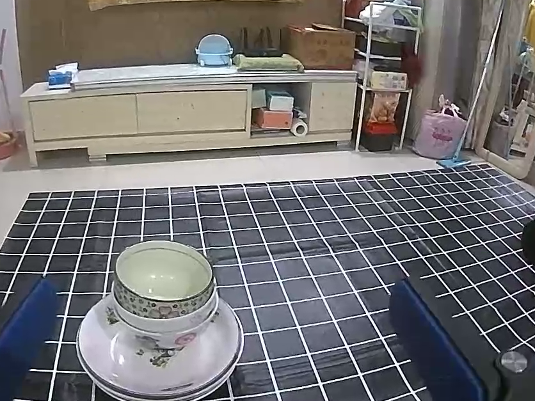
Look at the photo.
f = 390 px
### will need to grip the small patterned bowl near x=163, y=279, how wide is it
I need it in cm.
10.6

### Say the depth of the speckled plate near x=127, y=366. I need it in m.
0.404

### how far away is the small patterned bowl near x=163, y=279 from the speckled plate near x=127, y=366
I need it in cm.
12.5

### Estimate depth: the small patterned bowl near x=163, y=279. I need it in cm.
39.5

